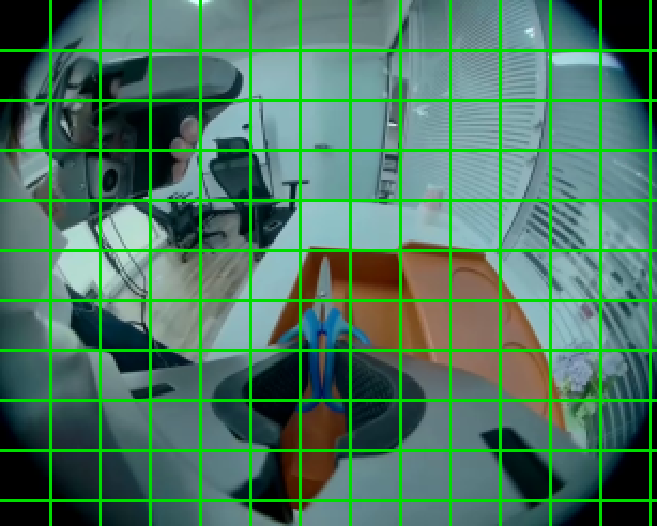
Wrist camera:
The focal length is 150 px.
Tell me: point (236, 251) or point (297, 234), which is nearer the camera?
point (297, 234)

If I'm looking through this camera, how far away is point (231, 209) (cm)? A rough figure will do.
253 centimetres

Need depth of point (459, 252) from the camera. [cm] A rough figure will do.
17 centimetres

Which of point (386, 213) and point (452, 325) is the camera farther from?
point (386, 213)

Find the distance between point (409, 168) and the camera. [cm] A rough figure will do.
92 centimetres

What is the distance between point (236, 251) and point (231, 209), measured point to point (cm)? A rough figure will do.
141 centimetres

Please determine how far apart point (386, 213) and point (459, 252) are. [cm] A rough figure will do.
32 centimetres

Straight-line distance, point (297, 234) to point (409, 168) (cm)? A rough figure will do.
106 centimetres

